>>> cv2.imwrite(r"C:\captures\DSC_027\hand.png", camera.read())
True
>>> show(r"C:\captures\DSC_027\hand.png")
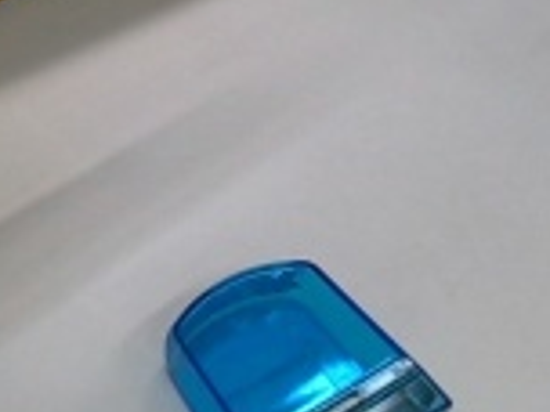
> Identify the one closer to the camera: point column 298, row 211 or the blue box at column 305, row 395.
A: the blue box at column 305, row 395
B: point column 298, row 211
A
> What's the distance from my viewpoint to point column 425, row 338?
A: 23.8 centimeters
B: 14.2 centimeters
A
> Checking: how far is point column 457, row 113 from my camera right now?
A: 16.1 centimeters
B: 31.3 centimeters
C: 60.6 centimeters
B
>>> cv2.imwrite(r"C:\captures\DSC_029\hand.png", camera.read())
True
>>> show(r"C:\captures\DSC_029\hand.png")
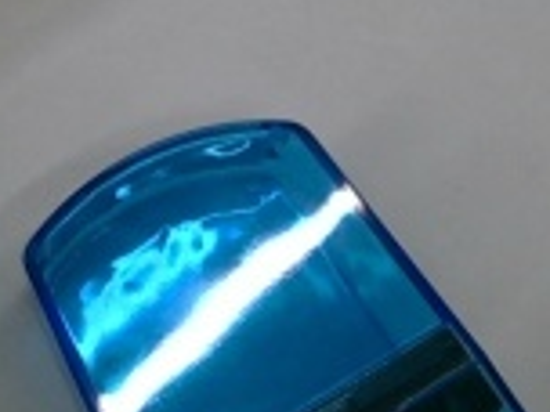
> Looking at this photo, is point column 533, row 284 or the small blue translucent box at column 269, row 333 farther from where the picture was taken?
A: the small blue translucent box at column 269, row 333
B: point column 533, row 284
B
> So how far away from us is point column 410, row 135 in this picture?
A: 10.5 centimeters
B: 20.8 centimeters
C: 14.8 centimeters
C
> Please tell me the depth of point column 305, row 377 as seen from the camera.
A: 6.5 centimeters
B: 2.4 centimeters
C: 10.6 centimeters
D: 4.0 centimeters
C
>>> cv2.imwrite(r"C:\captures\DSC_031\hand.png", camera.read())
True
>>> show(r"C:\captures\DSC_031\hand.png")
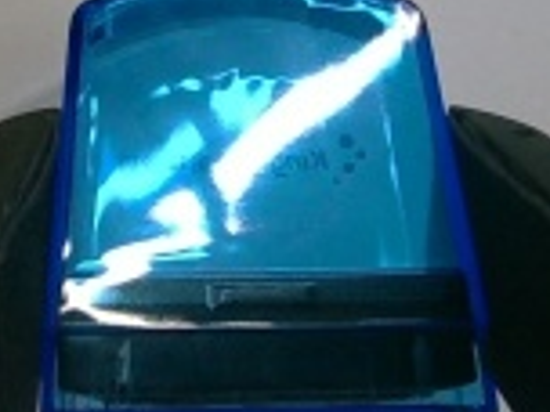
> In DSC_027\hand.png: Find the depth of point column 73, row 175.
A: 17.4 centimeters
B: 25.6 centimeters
B
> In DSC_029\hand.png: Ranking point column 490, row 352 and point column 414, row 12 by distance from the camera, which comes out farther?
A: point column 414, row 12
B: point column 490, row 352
A
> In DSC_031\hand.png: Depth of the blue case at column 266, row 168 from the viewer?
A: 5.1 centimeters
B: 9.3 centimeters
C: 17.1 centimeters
B
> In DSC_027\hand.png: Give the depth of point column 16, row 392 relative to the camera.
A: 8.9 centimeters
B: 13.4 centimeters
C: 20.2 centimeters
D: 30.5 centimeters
C
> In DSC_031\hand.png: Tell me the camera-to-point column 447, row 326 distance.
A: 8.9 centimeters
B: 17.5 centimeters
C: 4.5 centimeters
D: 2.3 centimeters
A
